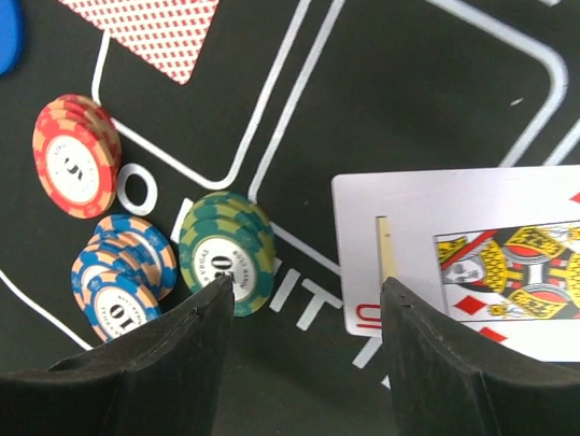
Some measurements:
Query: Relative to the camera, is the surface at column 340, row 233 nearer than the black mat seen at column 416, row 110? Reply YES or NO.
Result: NO.
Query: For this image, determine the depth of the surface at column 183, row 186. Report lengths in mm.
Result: 173 mm.
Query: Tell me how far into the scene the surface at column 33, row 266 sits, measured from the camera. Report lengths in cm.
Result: 22.9 cm.
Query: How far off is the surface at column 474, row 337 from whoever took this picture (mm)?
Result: 89 mm.
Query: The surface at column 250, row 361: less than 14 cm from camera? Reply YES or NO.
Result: NO.
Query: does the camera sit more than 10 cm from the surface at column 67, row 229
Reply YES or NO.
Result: YES.
